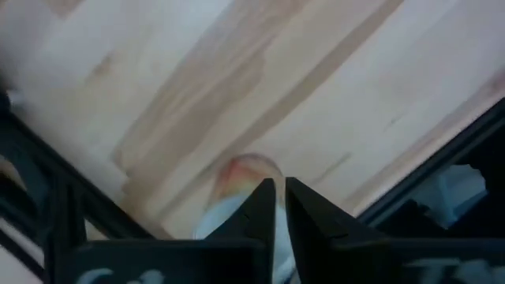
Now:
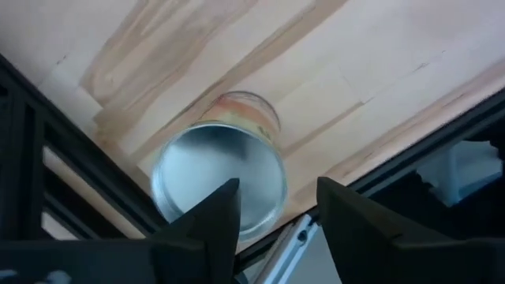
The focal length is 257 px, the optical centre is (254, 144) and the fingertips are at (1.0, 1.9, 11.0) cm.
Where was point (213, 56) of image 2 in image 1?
[223, 127]
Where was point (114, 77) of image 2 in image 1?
[138, 151]
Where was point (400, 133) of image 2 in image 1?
[385, 176]
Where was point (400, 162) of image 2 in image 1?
[394, 196]
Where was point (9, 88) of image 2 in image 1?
[54, 171]
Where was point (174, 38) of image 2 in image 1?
[190, 116]
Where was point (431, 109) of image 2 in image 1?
[404, 156]
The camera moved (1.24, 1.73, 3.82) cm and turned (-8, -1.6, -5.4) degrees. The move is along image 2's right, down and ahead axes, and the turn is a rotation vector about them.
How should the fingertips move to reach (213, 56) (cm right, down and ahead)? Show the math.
Match in image 1: (223, 127)
Lens distortion: small
Without the rotation = (223, 127) rotated by (8, 1.6, 5.4) degrees = (233, 88)
Parallax in y = 88 - 56 = 32 px
Pixels from centre = 88 - 144 = -56 px
Depth = (focal length * move down - pixels from centre * move ahead) / parallax = (257 * 1.73 - (-56) * 3.82) / 32 = (444.61 - (-213.92)) / 32 = 658.53 / 32 = 20.6 cm
Right of the camera = (x - centre x) * depth / focal length = (213 - 254) * 20.6 / 257 = -3.3 cm
Down from the camera = (y - centre y) * depth / focal length = (56 - 144) * 20.6 / 257 = -7.1 cm
Offset = (right, down, depth) - fingertips = (-3.3, -7.1, 20.6) - (1.0, 1.9, 11.0) = (-4.3, -9.0, 9.6) cm
Would the fingertips close on that exact spot? no
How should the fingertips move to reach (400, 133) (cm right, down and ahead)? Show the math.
Match in image 1: (385, 176)
Lens distortion: small
Without the rotation = (385, 176) rotated by (8, 1.6, 5.4) degrees = (391, 153)
Parallax in y = 153 - 133 = 20 px
Pixels from centre = 153 - 144 = 9 px
Depth = (focal length * move down - pixels from centre * move ahead) / parallax = (257 * 1.73 - 9 * 3.82) / 20 = (444.61 - 34.38) / 20 = 410.23 / 20 = 20.5 cm
Right of the camera = (x - centre x) * depth / focal length = (400 - 254) * 20.5 / 257 = 11.6 cm
Down from the camera = (y - centre y) * depth / focal length = (133 - 144) * 20.5 / 257 = -0.9 cm
Offset = (right, down, depth) - fingertips = (11.6, -0.9, 20.5) - (1.0, 1.9, 11.0) = (10.6, -2.8, 9.5) cm
Would the fingertips close on that exact spot? no
